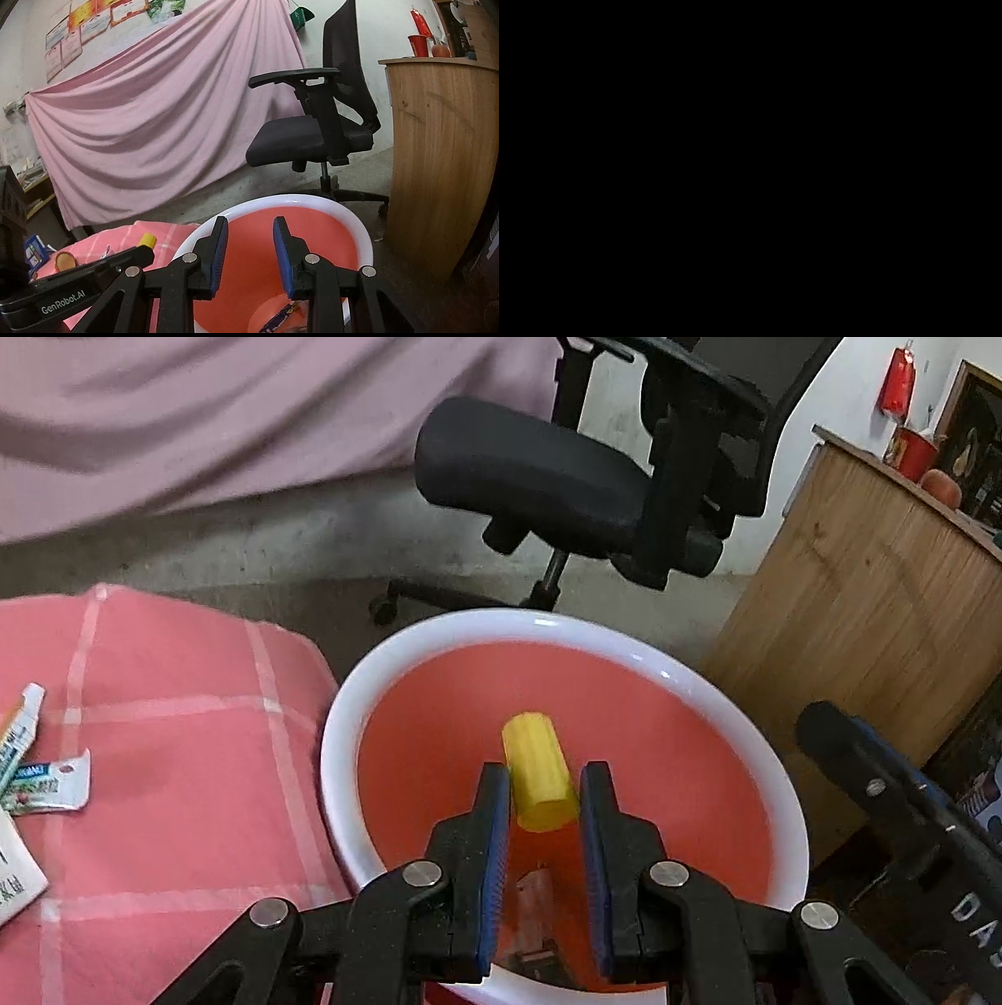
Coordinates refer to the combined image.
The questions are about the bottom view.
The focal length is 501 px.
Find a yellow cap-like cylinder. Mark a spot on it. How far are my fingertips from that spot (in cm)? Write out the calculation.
Where the fingertips would meet: pixel (537, 781), depth ≈ 13.1 cm
Yellow cap-like cylinder: pixel (535, 778), depth ≈ 11.5 cm
Forward = object depth - fingertip depth = 11.5 - 13.1 = -1.6 cm
Right of the fingertips ≈ 0.0 cm
Down from the fingertips ≈ -0.5 cm
Total distance = √(forward² + right² + down²) = √((-1.6)² + 0.0² + (-0.5)²) = 1.7 cm
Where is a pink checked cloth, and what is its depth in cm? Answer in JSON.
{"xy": [170, 754], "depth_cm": 16.3}
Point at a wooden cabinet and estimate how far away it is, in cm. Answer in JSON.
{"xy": [887, 607], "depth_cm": 54.7}
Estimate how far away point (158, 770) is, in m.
0.155
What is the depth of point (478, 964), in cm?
6.3
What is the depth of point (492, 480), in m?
0.540
